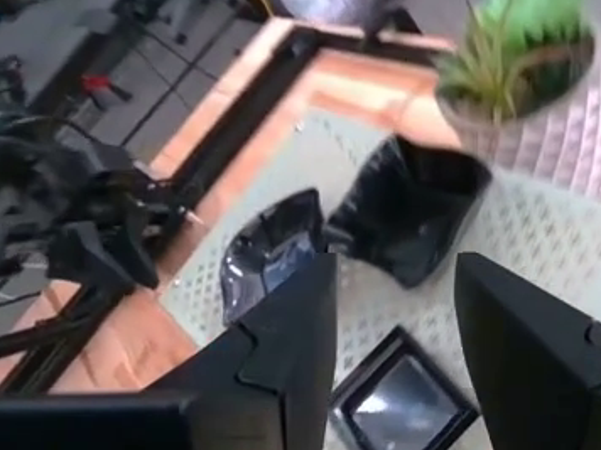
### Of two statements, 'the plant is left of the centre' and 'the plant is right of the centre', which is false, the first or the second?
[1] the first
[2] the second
1

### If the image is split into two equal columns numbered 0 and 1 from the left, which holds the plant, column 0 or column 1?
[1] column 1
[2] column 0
1

